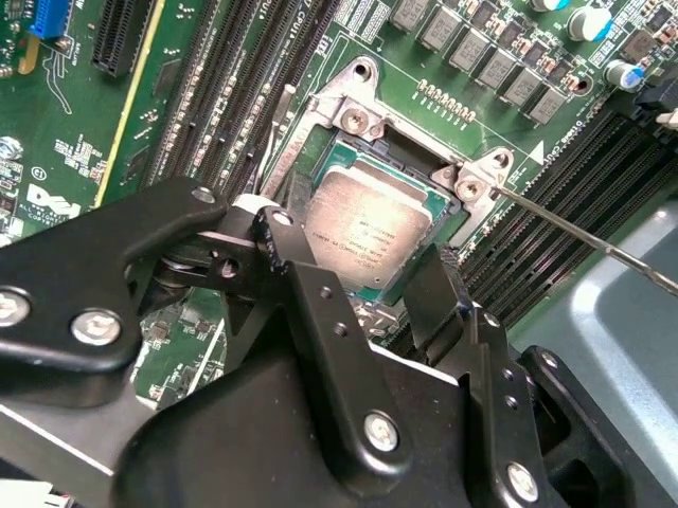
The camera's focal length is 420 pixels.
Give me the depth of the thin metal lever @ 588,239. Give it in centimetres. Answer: 10.4
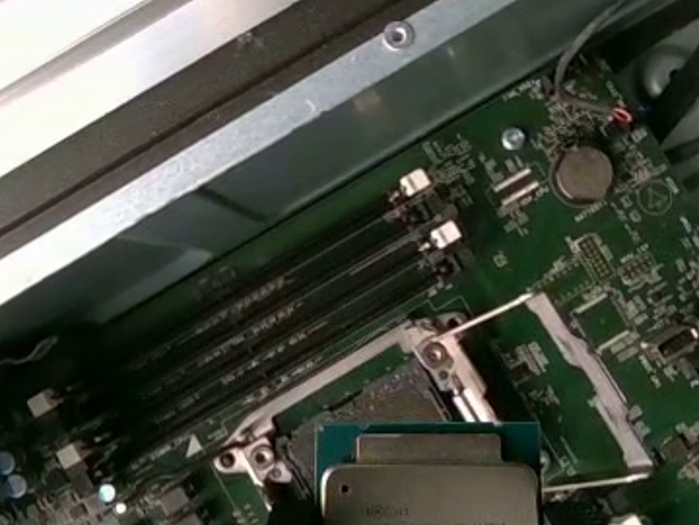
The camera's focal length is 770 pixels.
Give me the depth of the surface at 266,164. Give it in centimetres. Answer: 19.1
